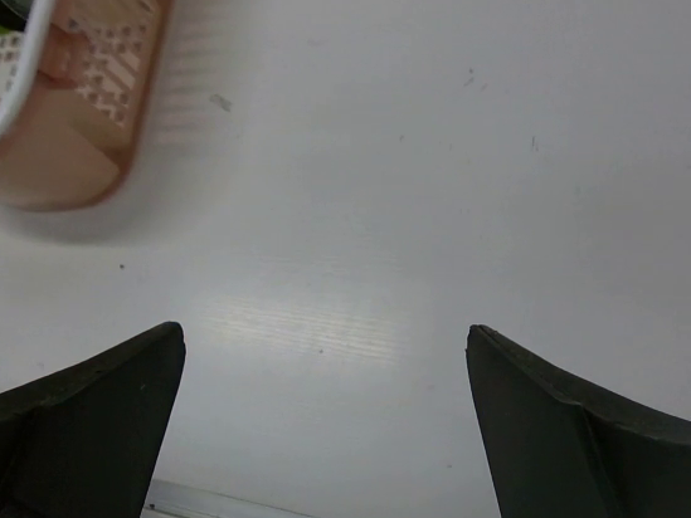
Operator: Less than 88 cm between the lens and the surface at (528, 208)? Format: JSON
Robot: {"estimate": true}
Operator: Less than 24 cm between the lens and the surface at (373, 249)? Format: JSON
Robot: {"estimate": false}
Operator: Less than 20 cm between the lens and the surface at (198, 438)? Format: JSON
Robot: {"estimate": false}
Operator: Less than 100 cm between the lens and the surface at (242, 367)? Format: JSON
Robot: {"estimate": true}
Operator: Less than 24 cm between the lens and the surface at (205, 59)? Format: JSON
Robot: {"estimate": false}
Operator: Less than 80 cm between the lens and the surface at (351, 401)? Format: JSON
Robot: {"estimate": true}
